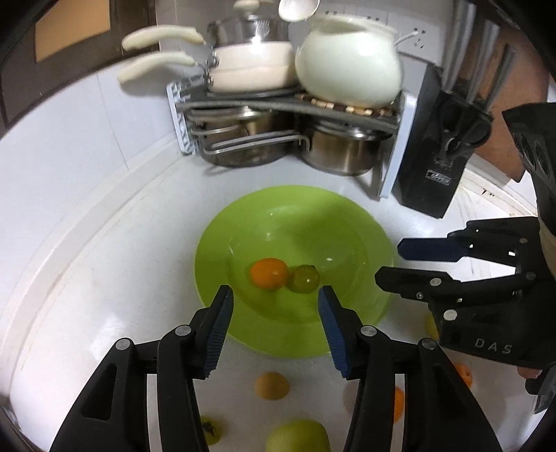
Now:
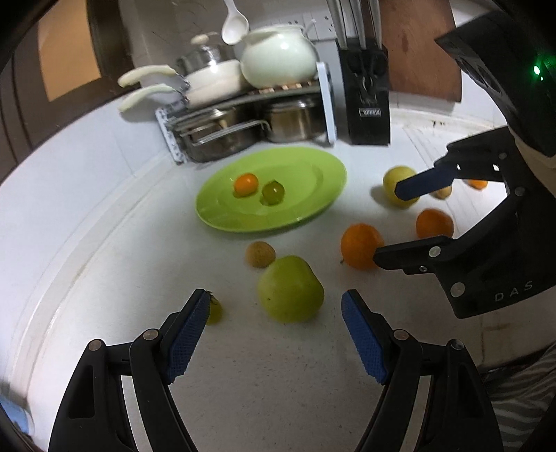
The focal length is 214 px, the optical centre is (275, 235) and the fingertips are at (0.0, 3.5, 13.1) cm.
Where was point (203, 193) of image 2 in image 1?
[211, 228]
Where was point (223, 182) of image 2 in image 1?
[240, 219]
